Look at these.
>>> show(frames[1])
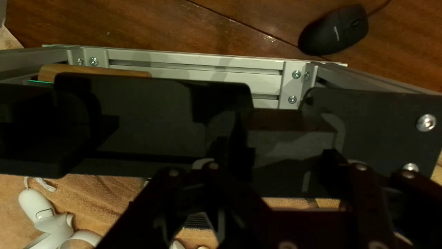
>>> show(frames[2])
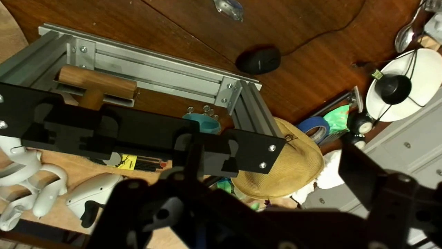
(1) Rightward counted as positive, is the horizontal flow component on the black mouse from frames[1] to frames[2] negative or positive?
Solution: negative
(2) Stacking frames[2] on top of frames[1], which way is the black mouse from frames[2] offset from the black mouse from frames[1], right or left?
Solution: left
